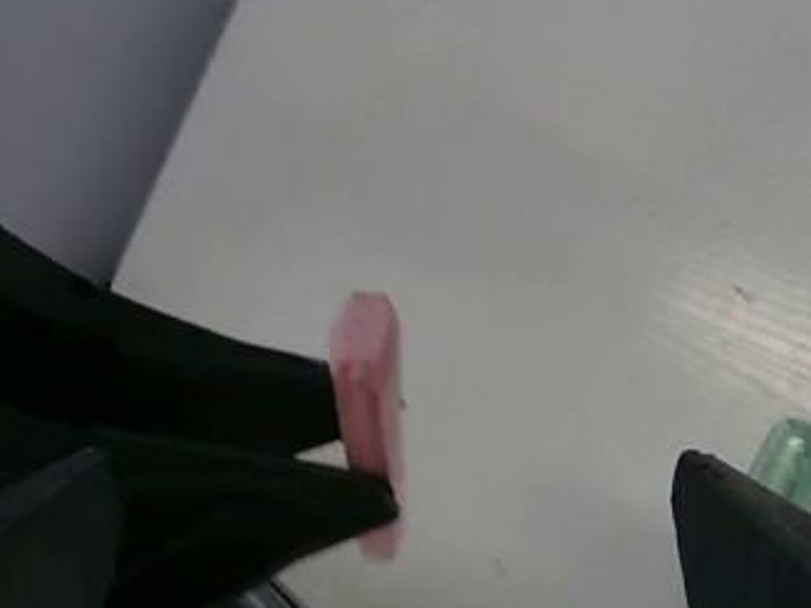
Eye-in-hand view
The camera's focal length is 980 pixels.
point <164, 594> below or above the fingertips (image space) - below
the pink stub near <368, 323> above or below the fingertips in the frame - above
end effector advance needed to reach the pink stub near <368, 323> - 0.056 meters
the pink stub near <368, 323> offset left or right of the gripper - 0.008 meters to the left
